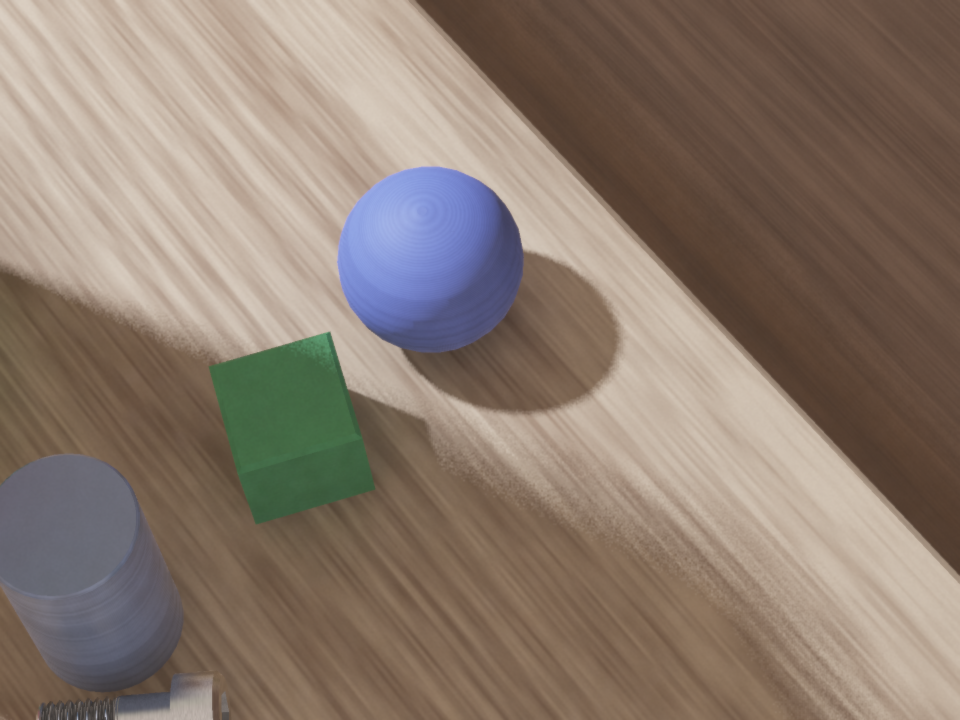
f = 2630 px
How far from the cube @ [292, 428] is the surface at [553, 587], in cm? About 6 cm
How far away from the viewer does the cube @ [292, 428] sit, in cm? About 54 cm
Camera distance of the surface at [927, 172], in cm? About 105 cm
How far does the cylinder @ [86, 573] lie from the point of view of this shot, in cm? About 50 cm
Who's farther from the camera here, the surface at [139, 564] or the surface at [82, 178]? The surface at [82, 178]
How far does the ball @ [430, 259] lie from the point of view of this shot, in cm? About 54 cm
